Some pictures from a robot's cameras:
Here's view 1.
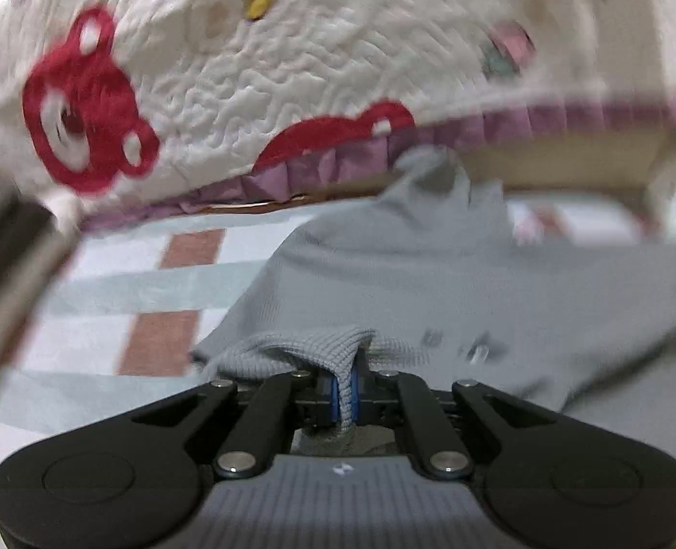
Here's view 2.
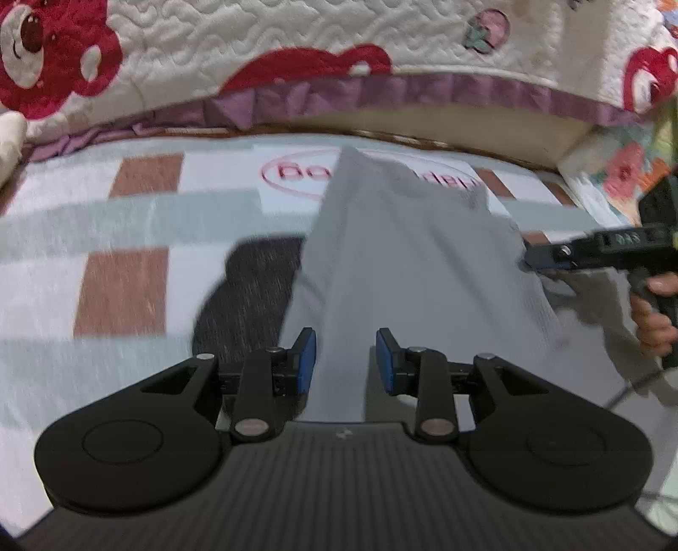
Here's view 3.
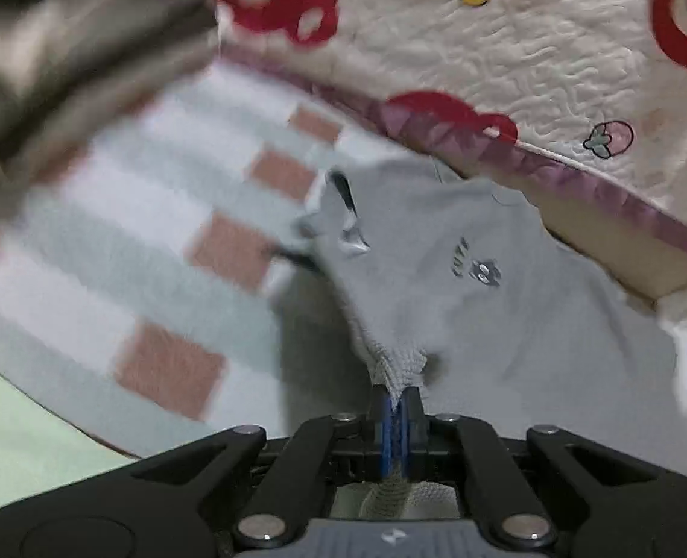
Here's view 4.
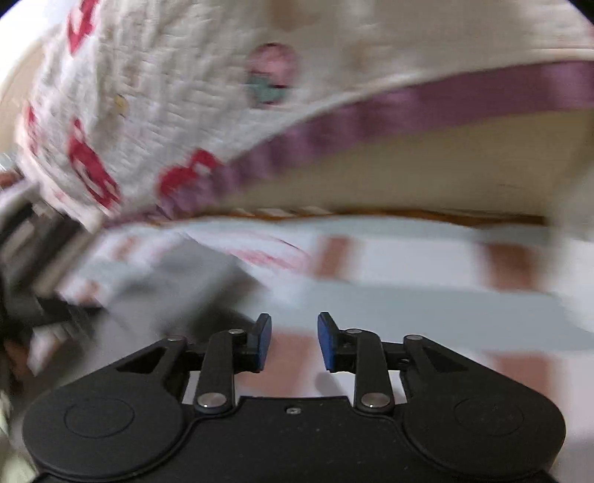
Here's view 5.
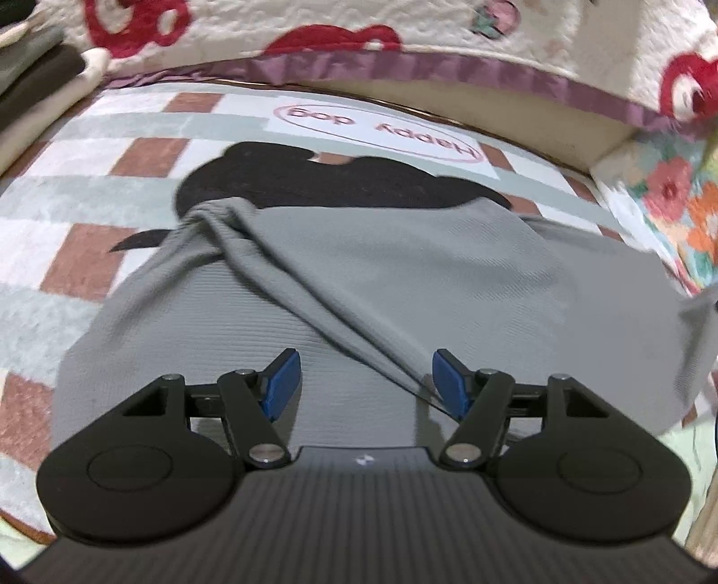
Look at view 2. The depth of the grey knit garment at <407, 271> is 230 mm.
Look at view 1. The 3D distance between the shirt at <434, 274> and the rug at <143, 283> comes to 289 mm.
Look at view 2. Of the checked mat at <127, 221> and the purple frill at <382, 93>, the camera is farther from the purple frill.
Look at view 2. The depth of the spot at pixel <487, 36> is 299 mm.
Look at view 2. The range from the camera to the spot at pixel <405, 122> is 389 mm.
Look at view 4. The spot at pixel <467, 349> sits 178 mm from the camera.
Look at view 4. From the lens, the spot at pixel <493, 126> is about 189 mm away.
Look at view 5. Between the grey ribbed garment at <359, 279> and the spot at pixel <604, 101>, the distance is 538 mm.
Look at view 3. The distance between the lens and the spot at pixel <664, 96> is 498 mm.
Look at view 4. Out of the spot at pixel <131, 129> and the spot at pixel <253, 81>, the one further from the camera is the spot at pixel <131, 129>.
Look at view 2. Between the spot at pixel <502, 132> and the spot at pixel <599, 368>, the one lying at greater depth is the spot at pixel <502, 132>.
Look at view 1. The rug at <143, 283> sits 339 mm from the camera.
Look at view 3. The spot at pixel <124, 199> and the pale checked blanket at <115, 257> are 67 mm apart.
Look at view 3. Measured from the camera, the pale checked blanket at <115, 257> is 328 mm away.
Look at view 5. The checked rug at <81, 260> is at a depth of 185 mm.
